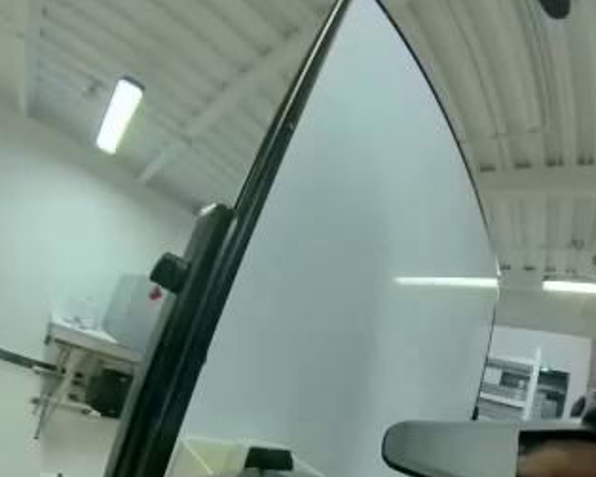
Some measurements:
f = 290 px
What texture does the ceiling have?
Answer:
Ridged, with parallel lines
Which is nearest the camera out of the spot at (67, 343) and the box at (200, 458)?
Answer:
The box at (200, 458)
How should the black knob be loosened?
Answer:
Turn it slowly while supporting the board so nothing slips.
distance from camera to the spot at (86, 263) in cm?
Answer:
Roughly 291.1 cm
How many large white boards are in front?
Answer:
There is one large white board.
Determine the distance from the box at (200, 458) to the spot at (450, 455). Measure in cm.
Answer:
Roughly 15.9 cm
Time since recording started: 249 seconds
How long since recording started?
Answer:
249 seconds
